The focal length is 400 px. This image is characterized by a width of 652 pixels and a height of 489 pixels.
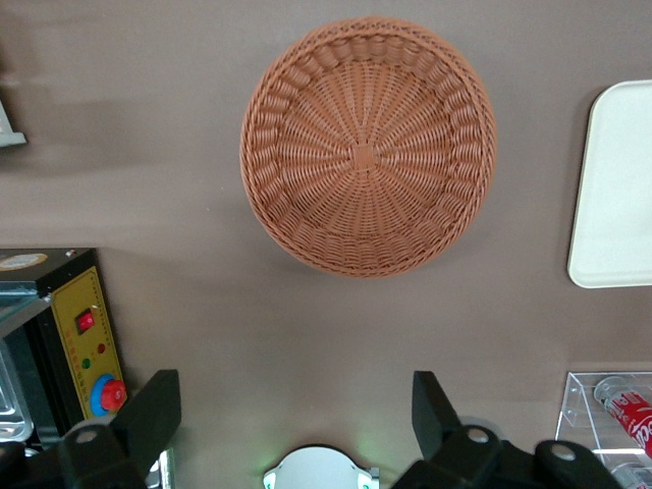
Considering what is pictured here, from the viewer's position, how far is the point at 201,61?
47.3cm

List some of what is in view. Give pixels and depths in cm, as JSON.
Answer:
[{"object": "basket", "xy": [368, 146], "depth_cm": 48.6}]

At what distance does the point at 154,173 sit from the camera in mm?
521

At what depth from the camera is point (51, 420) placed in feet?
1.624

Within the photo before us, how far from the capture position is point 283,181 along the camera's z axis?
19.87 inches

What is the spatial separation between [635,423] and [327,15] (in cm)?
65.4

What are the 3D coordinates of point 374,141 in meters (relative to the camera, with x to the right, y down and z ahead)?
(0.056, -0.133, 0.483)

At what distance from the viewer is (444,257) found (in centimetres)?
54.7

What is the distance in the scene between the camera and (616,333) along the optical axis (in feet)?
1.899

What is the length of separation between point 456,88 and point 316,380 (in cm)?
45.7

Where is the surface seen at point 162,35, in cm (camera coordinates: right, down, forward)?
(-19.7, -25.5, 46.5)

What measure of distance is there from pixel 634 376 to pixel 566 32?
506mm

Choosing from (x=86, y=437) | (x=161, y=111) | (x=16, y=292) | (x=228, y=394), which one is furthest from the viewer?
(x=228, y=394)

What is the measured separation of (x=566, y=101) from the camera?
0.476 m

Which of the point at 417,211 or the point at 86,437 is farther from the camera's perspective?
the point at 417,211

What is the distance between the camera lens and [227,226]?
0.542 metres

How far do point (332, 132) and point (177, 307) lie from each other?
34.0cm
